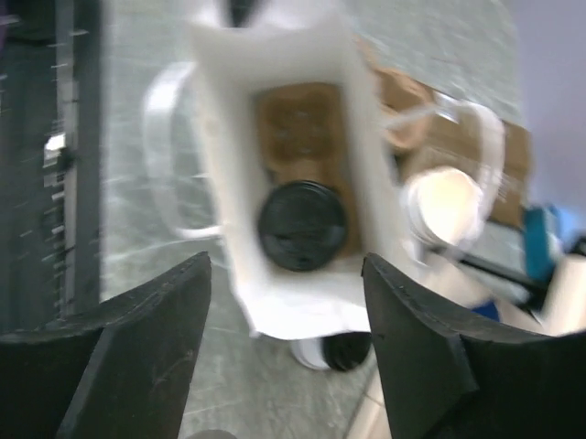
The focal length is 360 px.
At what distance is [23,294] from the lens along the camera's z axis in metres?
0.380

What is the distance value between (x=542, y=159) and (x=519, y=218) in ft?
0.412

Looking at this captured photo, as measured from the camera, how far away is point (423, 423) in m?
0.080

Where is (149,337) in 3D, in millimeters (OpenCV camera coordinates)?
(-38, 30, 90)

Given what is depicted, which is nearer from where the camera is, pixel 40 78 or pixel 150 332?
pixel 150 332

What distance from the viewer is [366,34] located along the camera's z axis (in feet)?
1.880

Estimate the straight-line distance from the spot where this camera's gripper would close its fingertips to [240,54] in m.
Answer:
0.205

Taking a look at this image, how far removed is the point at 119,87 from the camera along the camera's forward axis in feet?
1.431

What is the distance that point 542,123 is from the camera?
65.9cm

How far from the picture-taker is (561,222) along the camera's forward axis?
63.3 centimetres

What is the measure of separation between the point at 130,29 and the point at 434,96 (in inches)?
17.68

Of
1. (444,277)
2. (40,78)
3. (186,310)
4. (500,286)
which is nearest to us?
(186,310)

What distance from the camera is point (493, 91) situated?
66.2cm

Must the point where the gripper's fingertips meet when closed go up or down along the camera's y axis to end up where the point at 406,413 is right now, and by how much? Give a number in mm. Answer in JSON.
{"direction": "down", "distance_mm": 32}

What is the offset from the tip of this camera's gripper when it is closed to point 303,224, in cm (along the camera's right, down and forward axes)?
(0.8, -1.2, 17.6)

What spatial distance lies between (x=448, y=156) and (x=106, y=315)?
0.562 metres

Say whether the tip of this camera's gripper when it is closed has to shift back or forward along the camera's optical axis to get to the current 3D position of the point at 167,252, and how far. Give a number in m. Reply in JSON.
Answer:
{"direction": "forward", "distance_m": 0.287}

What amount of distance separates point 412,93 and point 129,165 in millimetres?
394

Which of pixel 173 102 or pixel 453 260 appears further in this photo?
pixel 453 260

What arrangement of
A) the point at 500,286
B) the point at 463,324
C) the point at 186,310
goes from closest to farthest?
the point at 463,324
the point at 186,310
the point at 500,286

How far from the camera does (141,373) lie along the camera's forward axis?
0.085m

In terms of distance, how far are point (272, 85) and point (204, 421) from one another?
0.393 meters

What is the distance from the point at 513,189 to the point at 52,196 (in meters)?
0.686

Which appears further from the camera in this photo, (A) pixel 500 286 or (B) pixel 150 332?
(A) pixel 500 286

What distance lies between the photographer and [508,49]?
0.689 meters

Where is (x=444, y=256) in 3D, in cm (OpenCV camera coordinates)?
(21.9, 5.9, 54.5)

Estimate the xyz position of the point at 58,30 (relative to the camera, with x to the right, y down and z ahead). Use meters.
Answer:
(-0.284, -0.220, 0.419)
